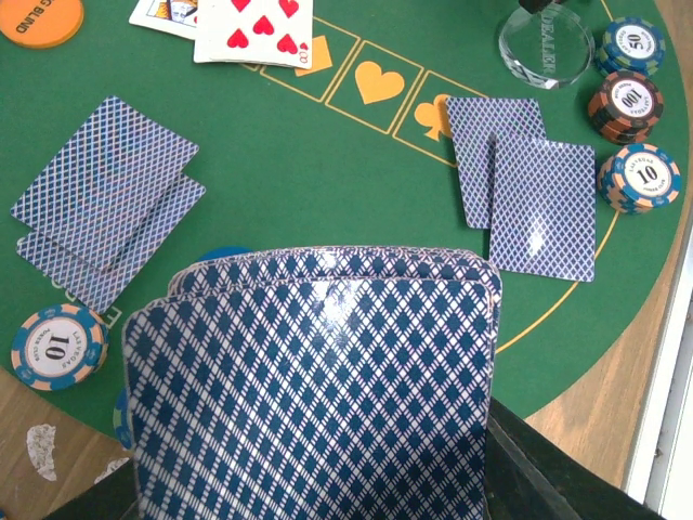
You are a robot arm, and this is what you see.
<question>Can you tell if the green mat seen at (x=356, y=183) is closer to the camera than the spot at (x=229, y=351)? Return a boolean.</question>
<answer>false</answer>
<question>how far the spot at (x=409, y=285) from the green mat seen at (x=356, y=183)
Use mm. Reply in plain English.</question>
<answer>Roughly 183 mm in a straight line.</answer>
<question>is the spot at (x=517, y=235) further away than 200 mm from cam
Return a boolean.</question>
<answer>true</answer>
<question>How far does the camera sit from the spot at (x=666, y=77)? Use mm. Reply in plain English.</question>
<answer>280 mm.</answer>
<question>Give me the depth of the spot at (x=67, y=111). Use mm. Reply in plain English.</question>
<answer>It's 243 mm away.</answer>
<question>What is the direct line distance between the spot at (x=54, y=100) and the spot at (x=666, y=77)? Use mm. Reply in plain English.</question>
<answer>The distance is about 386 mm.</answer>
